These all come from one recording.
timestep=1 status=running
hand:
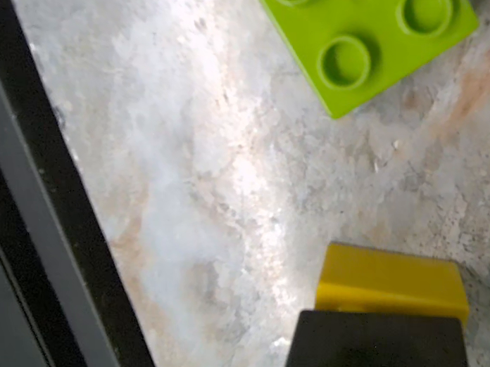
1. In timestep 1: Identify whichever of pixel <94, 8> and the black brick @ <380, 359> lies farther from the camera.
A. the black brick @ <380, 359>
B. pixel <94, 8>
B
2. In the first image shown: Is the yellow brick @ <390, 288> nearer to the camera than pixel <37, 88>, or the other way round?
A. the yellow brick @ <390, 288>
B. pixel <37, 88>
A
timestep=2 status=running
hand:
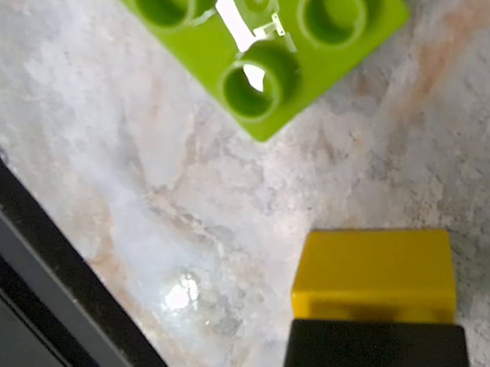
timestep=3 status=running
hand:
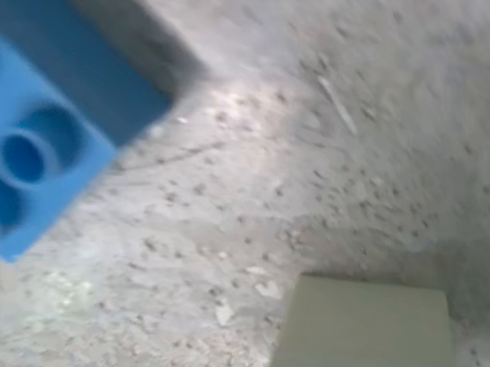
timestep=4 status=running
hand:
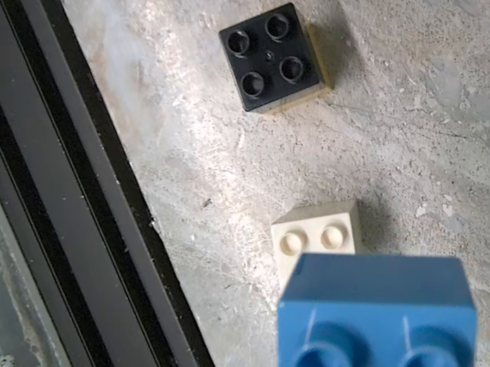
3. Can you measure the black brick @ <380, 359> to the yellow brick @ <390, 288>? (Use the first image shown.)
17 millimeters
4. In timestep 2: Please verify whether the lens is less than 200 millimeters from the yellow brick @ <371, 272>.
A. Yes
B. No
A
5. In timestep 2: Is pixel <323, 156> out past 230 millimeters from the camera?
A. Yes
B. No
B
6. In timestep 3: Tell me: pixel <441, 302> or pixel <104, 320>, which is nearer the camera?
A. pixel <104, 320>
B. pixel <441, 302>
B
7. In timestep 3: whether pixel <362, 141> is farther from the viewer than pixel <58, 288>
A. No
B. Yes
A
